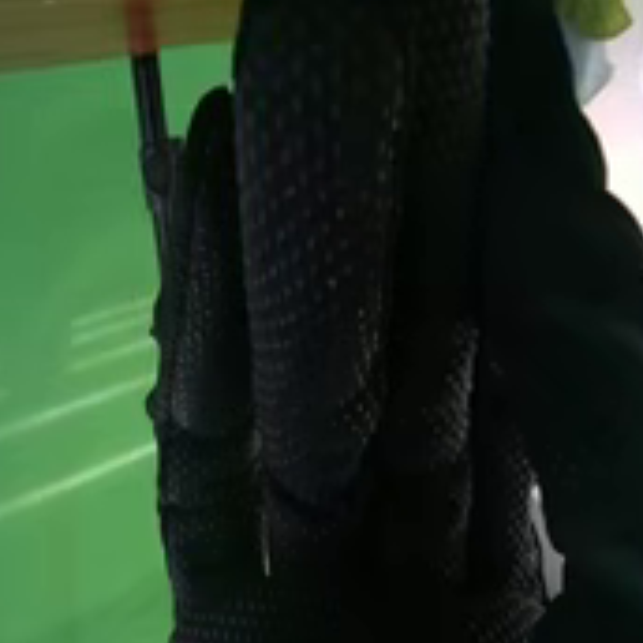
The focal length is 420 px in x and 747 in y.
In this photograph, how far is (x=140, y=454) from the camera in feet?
3.90

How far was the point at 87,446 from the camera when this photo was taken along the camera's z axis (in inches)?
44.94

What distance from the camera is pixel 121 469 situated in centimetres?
117.3

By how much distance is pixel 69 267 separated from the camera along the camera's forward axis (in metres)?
1.09

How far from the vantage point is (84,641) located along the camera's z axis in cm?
117.9

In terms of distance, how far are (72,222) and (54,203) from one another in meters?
0.04

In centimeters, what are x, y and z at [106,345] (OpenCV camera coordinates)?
(-56.2, 3.7, 113.6)

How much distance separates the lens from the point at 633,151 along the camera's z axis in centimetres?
241.5

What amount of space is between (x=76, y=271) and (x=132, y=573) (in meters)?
0.49

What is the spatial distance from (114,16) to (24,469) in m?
1.06

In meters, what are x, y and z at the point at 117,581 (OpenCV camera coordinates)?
(-0.567, 0.409, 1.194)

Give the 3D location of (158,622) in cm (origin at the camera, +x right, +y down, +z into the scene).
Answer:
(-47.1, 49.3, 123.7)

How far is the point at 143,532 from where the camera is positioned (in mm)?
1205

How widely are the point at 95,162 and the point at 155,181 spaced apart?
861mm

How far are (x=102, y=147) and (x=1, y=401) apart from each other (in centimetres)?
42.6

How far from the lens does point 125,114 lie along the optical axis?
109.6 centimetres

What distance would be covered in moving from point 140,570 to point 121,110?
0.70 meters

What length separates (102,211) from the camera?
1106 mm
